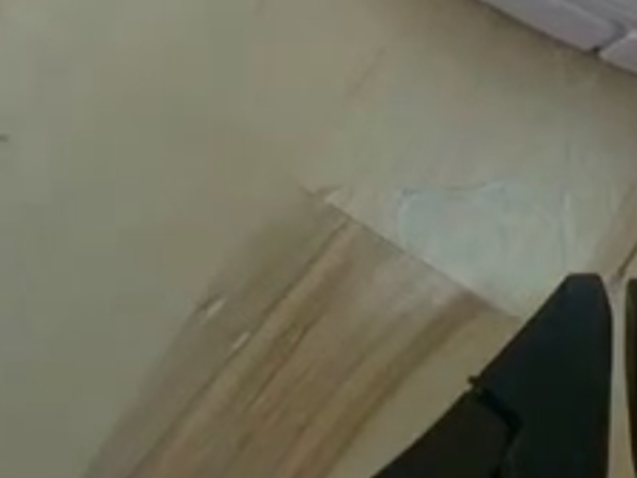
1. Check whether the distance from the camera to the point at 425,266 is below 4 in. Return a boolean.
False
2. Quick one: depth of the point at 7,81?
13 cm
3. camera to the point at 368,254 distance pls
13 cm
